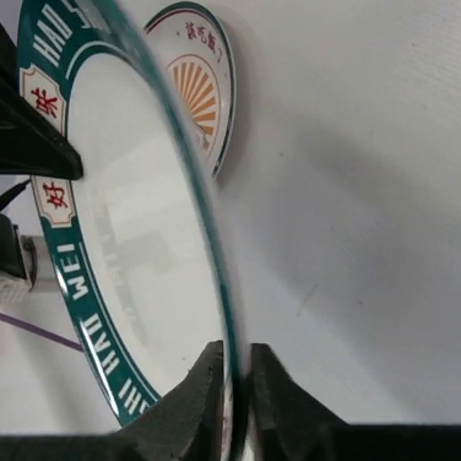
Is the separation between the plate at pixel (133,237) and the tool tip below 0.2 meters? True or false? True
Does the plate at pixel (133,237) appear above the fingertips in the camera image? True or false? True
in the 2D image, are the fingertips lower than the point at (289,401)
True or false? False
